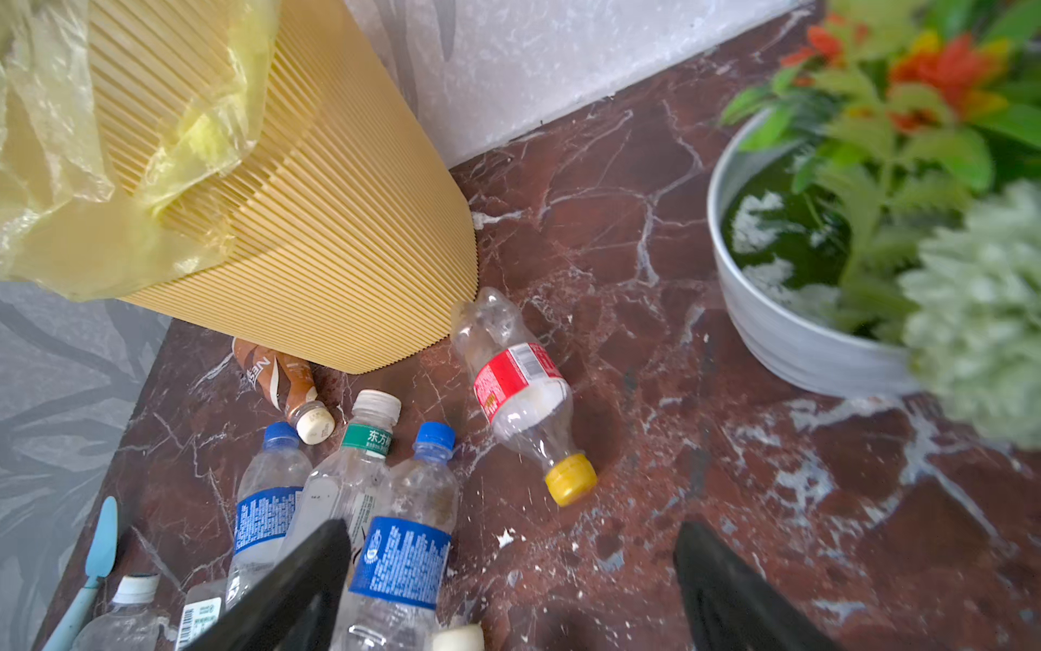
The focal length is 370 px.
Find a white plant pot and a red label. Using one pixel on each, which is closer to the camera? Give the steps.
White plant pot: at (840, 364), depth ≈ 14.2 cm
Red label: at (522, 364), depth ≈ 24.7 cm
Comparison: 14.2 < 24.7
Closer: white plant pot
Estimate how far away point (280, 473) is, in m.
0.341
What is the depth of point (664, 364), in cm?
26.1
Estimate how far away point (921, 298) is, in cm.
9.8
